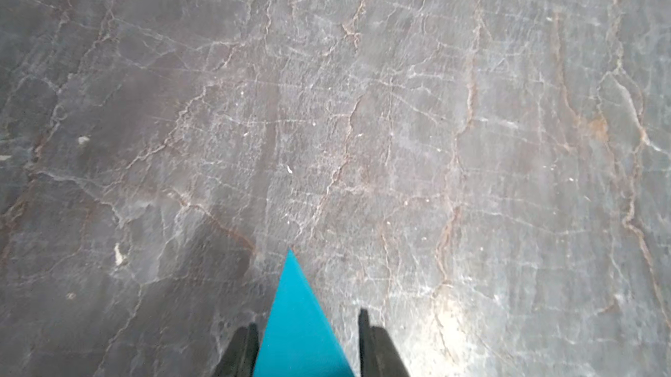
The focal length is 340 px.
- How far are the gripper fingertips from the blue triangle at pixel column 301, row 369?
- 1.7cm
